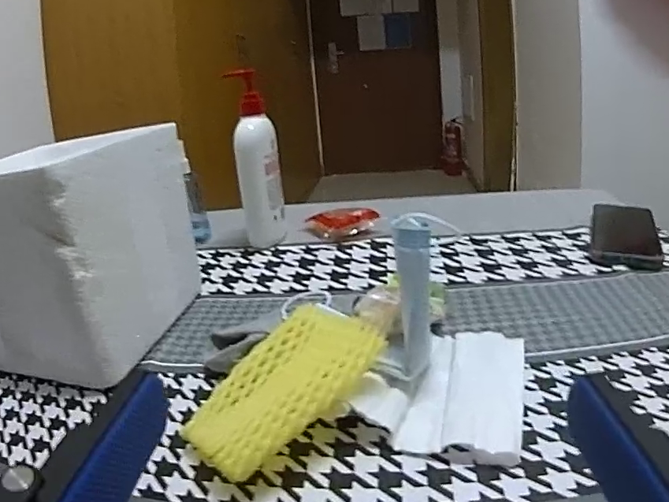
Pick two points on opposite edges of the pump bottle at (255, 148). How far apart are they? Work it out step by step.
Physical size ≈ 20.2 cm
Edge pixels: (247, 69), (266, 247)
Size in pixels = √((266 - 247)² + (247 - 69)²) = 179 px
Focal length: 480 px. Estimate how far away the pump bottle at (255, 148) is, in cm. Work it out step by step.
Distance from the camera = focal length · physical size / size in pixels = 480 · 20.2 / 179 = 54.2 cm
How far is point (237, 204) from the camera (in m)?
2.060
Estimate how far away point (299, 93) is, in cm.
339.9
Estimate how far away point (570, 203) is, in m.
0.610
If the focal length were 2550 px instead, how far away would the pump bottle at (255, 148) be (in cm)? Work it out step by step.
Distance from the camera = focal length · physical size / size in pixels = 2550 · 20.2 / 179 = 287.8 cm
